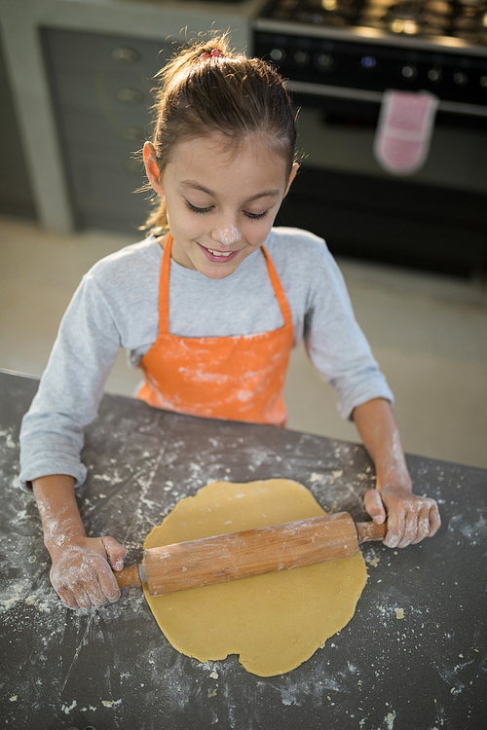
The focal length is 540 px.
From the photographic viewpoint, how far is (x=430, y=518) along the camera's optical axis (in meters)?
0.87

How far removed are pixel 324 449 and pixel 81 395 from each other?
454 millimetres

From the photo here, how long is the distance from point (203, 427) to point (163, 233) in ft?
1.25

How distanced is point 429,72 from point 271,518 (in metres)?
1.94

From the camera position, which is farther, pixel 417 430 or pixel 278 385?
pixel 417 430

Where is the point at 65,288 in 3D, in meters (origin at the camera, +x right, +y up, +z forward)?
(-0.86, 0.37, 2.63)

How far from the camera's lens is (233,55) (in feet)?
2.77

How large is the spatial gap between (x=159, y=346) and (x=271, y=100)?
0.48 meters

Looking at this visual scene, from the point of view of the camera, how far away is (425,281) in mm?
2729

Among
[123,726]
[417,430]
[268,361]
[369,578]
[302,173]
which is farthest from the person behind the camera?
[302,173]

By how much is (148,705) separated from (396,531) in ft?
1.41

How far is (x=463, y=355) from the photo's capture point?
238cm

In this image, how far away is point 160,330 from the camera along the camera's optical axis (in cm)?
102

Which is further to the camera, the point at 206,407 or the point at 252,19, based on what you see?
the point at 252,19

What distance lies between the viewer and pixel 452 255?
260cm

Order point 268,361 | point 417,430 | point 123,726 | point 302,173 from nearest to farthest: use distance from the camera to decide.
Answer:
point 123,726, point 268,361, point 417,430, point 302,173

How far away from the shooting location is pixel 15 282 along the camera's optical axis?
2.65 metres

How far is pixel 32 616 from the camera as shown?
76 cm

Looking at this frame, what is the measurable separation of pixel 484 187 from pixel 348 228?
2.02ft

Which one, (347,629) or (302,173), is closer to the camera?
(347,629)

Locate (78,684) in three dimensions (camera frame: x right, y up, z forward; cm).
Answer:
(-21, -41, 70)

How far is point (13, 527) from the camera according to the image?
863mm

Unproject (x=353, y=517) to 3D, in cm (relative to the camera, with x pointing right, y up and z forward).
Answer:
(18, -25, 91)
